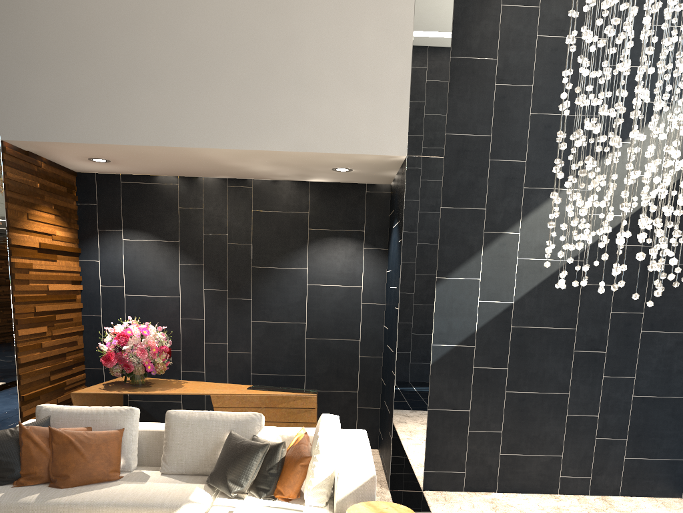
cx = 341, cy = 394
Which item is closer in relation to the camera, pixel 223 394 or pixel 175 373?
pixel 223 394

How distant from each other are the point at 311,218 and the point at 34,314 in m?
2.77

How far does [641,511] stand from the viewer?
15.7 feet

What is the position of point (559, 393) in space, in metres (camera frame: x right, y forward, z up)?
(1.88, 4.96, 0.01)

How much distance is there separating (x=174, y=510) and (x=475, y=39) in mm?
4110

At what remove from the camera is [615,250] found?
4743 mm

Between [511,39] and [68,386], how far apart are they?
5.04m

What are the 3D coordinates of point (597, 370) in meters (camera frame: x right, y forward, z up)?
(2.19, 4.93, 0.21)

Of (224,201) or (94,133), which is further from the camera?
(224,201)

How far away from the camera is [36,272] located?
16.8 feet

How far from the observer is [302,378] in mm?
6217

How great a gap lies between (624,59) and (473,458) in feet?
10.1

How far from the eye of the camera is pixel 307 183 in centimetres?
585

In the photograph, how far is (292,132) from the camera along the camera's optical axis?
455 cm

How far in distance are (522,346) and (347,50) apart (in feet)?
8.95

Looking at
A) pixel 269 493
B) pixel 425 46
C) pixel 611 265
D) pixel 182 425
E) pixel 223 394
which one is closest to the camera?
pixel 269 493

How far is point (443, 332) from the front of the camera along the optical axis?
191 inches

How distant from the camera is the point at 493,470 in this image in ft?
16.7

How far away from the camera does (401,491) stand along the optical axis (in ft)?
16.7

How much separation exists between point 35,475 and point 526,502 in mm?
3767

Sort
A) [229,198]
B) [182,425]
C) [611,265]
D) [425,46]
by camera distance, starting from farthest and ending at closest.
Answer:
[229,198] > [611,265] > [425,46] > [182,425]

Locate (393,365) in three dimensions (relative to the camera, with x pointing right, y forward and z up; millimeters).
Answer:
(458, 5031, 261)
